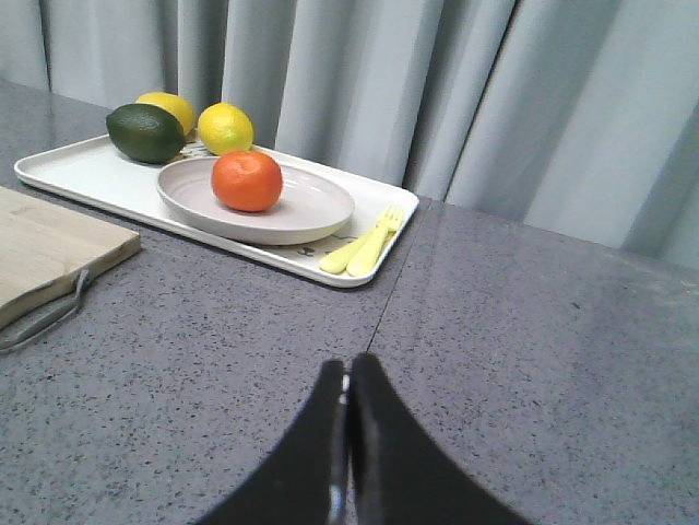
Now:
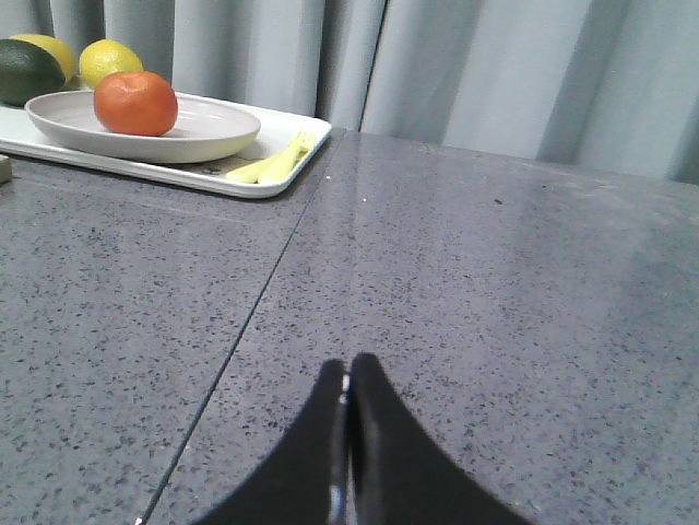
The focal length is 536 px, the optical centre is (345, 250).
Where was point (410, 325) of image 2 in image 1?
[475, 458]
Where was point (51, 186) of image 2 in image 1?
[172, 261]
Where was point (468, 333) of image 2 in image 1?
[530, 474]
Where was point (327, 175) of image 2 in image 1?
[410, 260]
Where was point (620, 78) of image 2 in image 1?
out of view
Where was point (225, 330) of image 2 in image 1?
hidden
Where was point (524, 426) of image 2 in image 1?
out of view
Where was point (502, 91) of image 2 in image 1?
[594, 178]
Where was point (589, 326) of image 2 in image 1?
[650, 478]
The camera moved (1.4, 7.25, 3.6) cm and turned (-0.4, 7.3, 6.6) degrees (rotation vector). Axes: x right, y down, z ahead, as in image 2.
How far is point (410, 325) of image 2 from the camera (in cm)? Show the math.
In image 1: (475, 458)
Lens distortion: small
Without the rotation = (475, 458) rotated by (0.4, -7.3, -6.6) degrees = (426, 437)
Disparity in y = 437 - 325 = 112 px
Pixels from centre = 437 - 250 = 187 px
Depth = (focal length · move down - pixels from centre · move ahead) / disparity = (536 · 7.25 - 187 · 3.6) / 112 = (3886 - 673.2) / 112 = 3212.8 / 112 = 28.7 cm
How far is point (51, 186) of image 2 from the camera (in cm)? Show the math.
In image 1: (172, 261)
Lens distortion: small
Without the rotation = (172, 261) rotated by (0.4, -7.3, -6.6) degrees = (96, 283)
Disparity in y = 283 - 186 = 97 px
Pixels from centre = 283 - 250 = 33 px
Depth = (focal length · move down - pixels from centre · move ahead) / disparity = (536 · 7.25 - 33 · 3.6) / 97 = (3886 - 118.8) / 97 = 3767.2 / 97 = 38.8 cm
